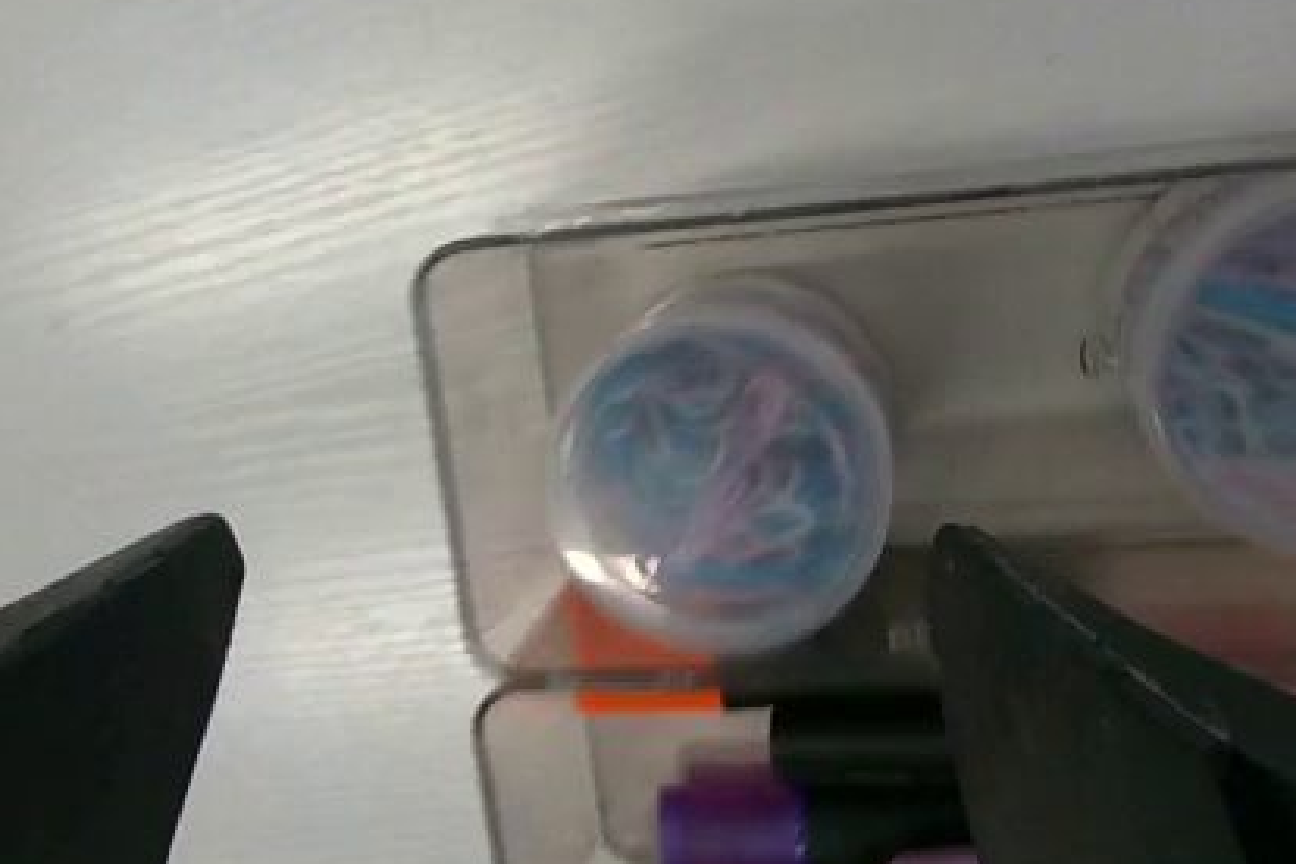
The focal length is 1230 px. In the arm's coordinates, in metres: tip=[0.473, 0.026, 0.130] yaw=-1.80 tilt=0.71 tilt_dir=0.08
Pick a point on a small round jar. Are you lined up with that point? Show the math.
Small round jar: pixel (724, 452)
Spot straight below the gripper: (678, 444)
Error right in the picture: about 0.007 m
Error up in the picture: about -0.001 m
Picture right, in the arm's axes = (cos(yaw), sin(yaw)) = (cos(-1.80), sin(-1.80)) = (-0.227, -0.974)
Picture up, in the arm's axes = (-sin(yaw), cos(yaw)) = (0.974, -0.227)
Move = error right * picture right + error up * picture up = 0.007 * (-0.227, -0.974) + (-0.001) * (0.974, -0.227) = (-0.003, -0.007) m
Target = tip + move = (0.473, 0.026) + (-0.003, -0.007) = (0.470, 0.019) m
Length of the move = sqrt((-0.003)^2 + (-0.007)^2) = 0.008 m
Lined up (within 0.02 m)? 0.008 < 0.02, so yes
